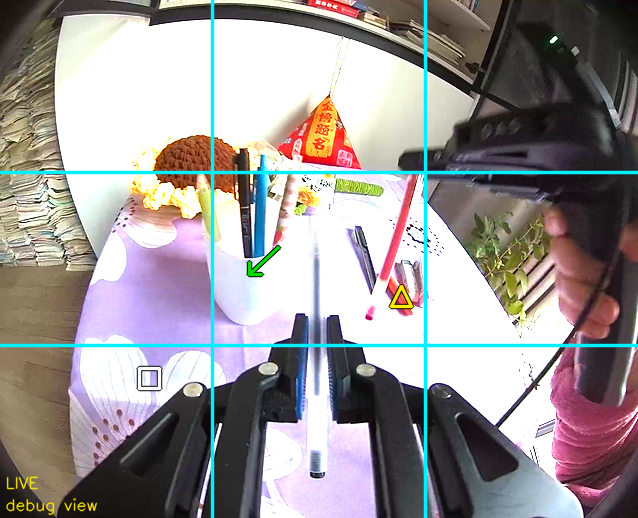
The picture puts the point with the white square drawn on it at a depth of 152 millimeters.
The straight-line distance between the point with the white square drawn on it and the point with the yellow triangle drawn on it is 280 millimeters.
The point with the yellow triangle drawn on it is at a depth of 282 millimeters.
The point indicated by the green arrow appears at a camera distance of 165 millimeters.
